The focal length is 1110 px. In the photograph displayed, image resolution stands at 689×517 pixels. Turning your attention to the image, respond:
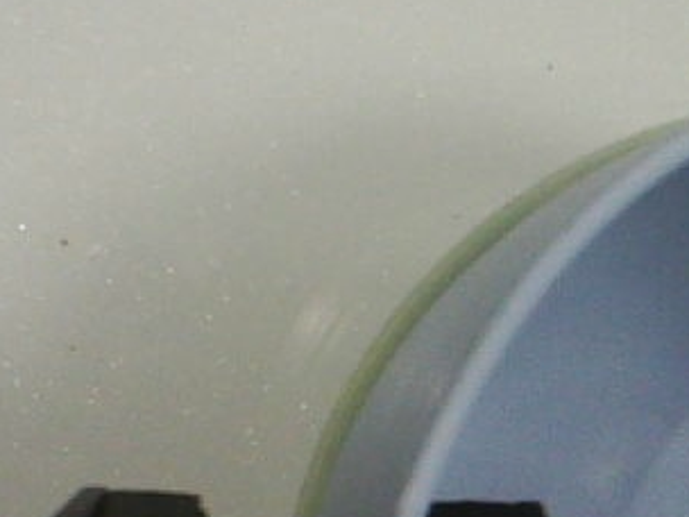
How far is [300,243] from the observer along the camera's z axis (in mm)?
194

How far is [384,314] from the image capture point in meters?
0.194

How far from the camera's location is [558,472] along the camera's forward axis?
0.163 m

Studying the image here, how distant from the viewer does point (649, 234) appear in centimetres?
14.9

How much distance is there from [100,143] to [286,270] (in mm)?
38

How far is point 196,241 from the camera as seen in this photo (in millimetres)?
192

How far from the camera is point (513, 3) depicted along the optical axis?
19.9 centimetres

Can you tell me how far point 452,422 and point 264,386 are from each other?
0.075 m

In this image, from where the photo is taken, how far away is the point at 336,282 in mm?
194

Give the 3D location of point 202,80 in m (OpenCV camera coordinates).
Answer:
(-0.024, -0.031, 0.193)

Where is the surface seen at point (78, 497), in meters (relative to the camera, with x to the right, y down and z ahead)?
(-0.027, 0.024, 0.109)

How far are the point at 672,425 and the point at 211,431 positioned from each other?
0.250ft

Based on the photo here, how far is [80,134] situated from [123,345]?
3.7 centimetres

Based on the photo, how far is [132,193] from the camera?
0.191m

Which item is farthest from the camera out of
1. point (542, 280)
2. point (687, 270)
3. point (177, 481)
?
point (177, 481)

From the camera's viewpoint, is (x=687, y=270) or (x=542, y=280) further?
(x=687, y=270)

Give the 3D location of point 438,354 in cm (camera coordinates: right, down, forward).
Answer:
(1.1, 1.2, 13.4)

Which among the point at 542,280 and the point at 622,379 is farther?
the point at 622,379

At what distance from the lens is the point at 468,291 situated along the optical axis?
0.488ft

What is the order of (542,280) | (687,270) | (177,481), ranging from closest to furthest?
(542,280) → (687,270) → (177,481)

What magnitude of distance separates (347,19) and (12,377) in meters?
0.084
